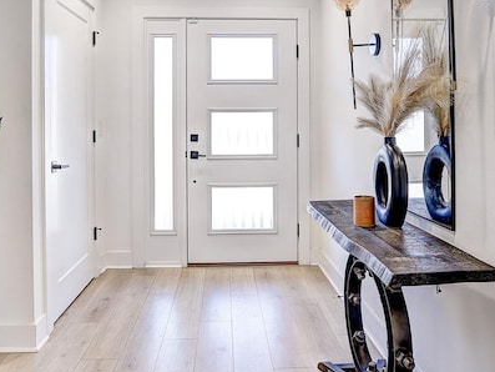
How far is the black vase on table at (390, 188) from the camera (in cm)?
159.3
